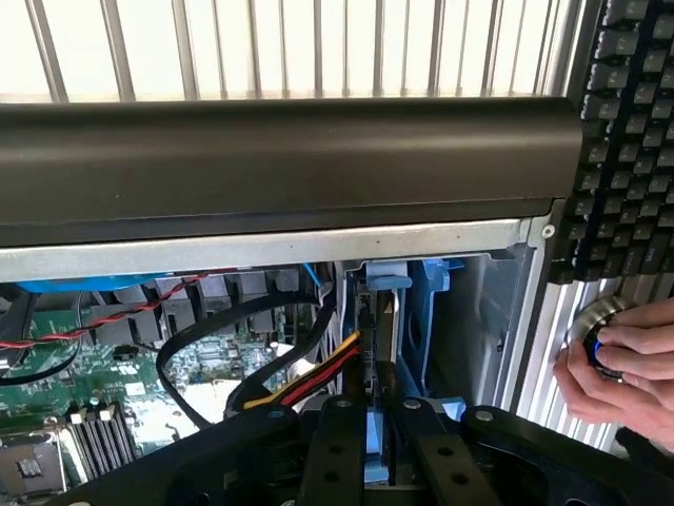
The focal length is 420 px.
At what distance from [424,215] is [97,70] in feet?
0.764

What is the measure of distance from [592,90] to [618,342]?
213 mm

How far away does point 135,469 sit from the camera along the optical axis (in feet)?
0.267

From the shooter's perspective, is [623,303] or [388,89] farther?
[623,303]

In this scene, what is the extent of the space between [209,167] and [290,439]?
77mm

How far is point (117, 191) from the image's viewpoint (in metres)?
0.118

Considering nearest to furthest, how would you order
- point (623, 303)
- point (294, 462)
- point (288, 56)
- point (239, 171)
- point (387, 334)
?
1. point (294, 462)
2. point (239, 171)
3. point (387, 334)
4. point (288, 56)
5. point (623, 303)

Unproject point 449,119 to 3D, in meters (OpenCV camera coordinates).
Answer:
(0.035, -0.043, 0.129)

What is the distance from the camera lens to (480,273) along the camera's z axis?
20.1cm

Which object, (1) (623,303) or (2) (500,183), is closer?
(2) (500,183)

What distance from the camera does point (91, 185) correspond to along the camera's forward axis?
116mm

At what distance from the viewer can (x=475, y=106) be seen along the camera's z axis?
13.2 cm

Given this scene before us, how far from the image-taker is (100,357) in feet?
1.022

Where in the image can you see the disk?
(376, 443)

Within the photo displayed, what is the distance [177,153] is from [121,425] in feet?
0.991

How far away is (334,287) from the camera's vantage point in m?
0.194

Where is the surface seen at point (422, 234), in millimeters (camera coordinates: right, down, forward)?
(29, -8, 138)

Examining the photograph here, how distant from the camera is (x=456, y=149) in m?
0.130

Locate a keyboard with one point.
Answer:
(621, 138)
